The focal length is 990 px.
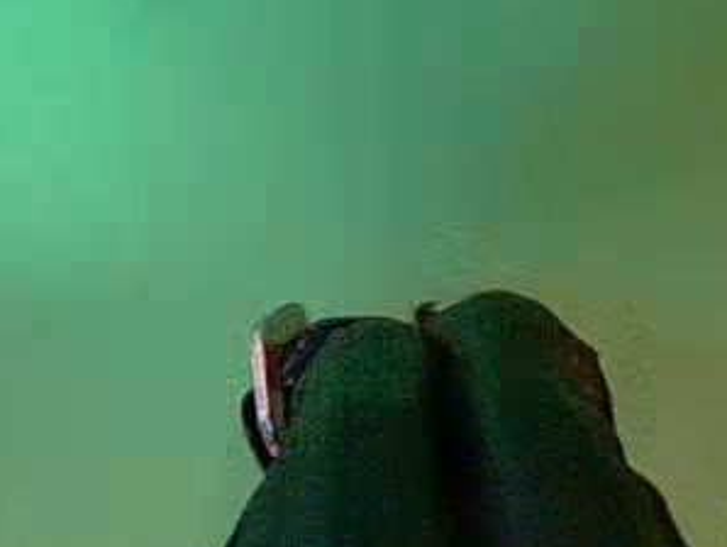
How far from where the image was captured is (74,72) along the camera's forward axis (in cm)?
12.2

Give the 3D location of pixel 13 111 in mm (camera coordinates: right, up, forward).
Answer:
(-47, 22, 132)

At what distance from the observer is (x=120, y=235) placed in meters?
0.14

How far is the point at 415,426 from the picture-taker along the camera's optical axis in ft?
0.24

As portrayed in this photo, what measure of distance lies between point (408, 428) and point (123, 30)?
0.07 metres

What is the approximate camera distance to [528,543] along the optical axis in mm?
63

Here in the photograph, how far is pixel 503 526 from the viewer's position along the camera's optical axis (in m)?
0.07

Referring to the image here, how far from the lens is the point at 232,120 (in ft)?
0.38

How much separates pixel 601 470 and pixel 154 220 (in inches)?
3.25

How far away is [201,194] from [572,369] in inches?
2.44

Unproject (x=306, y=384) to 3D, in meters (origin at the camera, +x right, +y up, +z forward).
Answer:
(-0.005, -0.009, 0.083)

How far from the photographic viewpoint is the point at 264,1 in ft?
0.34

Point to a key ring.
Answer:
(272, 374)

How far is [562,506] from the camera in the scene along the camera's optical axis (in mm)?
65
